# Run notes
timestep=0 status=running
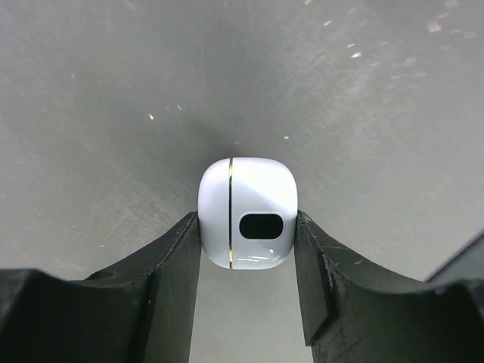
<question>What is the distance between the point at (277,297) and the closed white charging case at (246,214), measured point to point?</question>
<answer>9.0cm</answer>
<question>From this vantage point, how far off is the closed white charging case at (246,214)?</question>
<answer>12.5cm</answer>
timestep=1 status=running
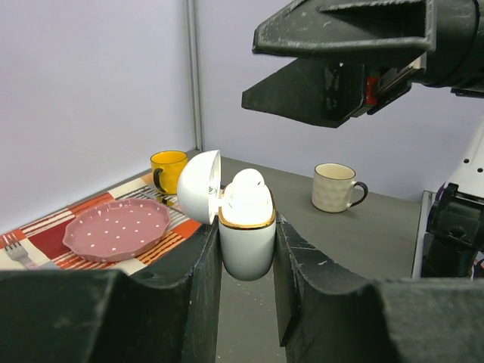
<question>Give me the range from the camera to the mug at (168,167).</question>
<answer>68.3cm</answer>
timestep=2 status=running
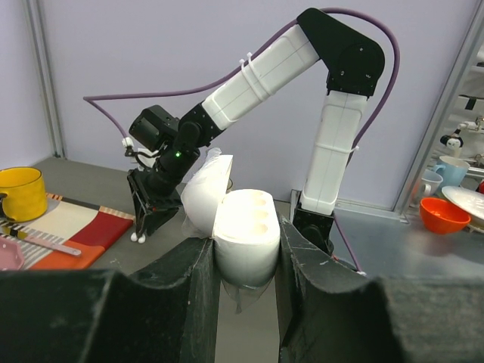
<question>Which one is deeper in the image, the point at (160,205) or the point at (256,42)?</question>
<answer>the point at (256,42)</answer>
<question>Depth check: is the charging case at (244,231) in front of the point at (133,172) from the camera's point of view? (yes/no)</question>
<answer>yes</answer>
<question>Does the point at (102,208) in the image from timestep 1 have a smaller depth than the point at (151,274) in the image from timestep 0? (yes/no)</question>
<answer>no</answer>
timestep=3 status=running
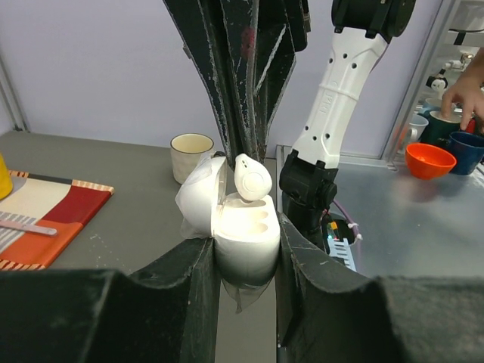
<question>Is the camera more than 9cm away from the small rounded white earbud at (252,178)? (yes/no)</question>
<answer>yes</answer>
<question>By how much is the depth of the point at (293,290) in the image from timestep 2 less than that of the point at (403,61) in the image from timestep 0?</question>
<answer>6.9cm</answer>
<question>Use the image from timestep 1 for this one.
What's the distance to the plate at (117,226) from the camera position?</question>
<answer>58.8cm</answer>
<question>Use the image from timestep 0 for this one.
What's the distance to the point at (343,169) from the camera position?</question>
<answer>16.8cm</answer>
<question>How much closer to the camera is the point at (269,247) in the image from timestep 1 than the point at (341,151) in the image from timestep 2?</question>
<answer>31.6cm</answer>
